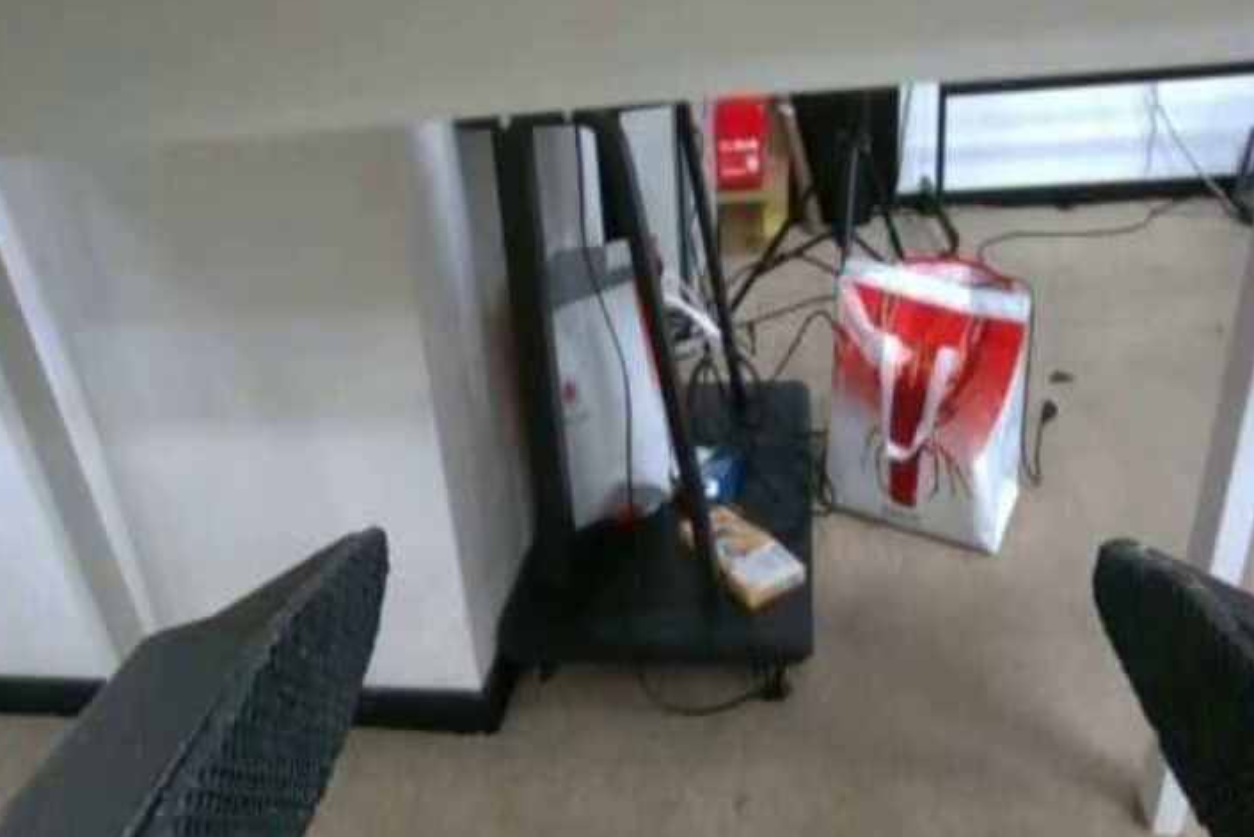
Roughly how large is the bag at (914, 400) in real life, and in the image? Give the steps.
Actual size ~ 27.7 cm
Edges: (833, 395), (1021, 408)
Apparent size = sqrt((1021 - 833)**2 + (408 - 395)**2) = 188 px
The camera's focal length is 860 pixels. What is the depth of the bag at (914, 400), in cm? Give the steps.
Distance from the camera = focal length * actual size / apparent size = 860 * 27.7 / 188 = 126.7 cm
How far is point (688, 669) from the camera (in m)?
1.177
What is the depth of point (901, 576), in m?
1.291
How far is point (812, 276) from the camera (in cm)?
230.2
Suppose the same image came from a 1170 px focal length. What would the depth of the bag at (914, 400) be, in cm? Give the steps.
Distance from the camera = focal length * actual size / apparent size = 1170 * 27.7 / 188 = 172.4 cm
